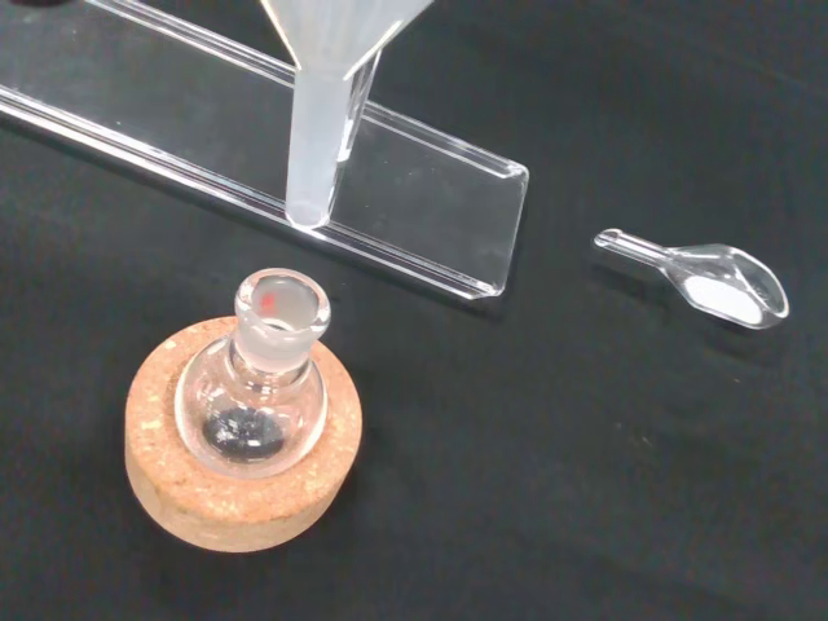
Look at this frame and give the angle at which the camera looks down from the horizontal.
50°
